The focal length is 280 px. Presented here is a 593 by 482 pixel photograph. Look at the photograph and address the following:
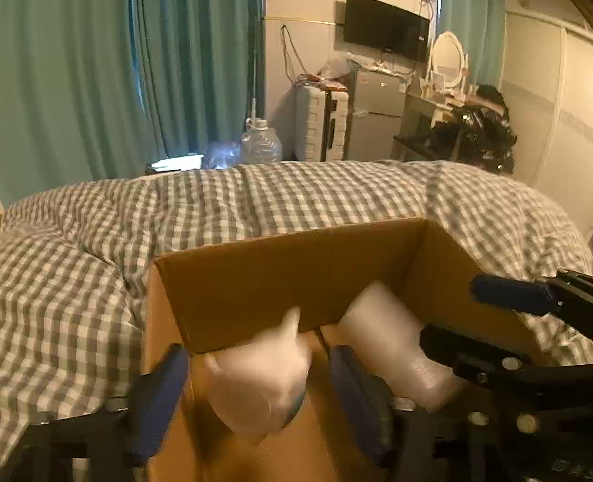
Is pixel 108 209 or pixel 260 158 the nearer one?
pixel 108 209

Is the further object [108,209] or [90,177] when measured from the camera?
[90,177]

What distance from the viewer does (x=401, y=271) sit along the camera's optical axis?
0.794 feet

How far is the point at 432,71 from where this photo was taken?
1.808m

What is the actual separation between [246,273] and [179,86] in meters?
2.130

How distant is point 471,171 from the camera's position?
40.5 cm

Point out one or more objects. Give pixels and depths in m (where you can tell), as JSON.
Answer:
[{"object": "white suitcase", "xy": [320, 122], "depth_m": 1.701}, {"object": "open brown cardboard box", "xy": [283, 281], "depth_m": 0.197}, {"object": "white rabbit toy", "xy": [265, 376]}, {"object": "water jug", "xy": [261, 142]}, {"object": "grey-white checked duvet", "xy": [42, 294], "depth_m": 0.176}]

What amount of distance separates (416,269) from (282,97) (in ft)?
6.733

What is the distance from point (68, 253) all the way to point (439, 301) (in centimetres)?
38.8

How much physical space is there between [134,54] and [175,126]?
2.300 feet

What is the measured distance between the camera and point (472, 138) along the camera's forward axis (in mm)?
1143

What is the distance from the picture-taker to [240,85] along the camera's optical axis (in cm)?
187.6

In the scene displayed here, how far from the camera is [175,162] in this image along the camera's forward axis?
1.977m

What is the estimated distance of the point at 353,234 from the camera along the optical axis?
0.196m

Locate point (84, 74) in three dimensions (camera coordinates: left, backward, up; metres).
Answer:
(0.927, -0.854, 0.839)

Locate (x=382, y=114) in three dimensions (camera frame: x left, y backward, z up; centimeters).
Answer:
(-61.7, -176.5, 89.1)

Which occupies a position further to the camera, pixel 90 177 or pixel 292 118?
pixel 292 118

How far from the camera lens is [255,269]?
18.2 cm
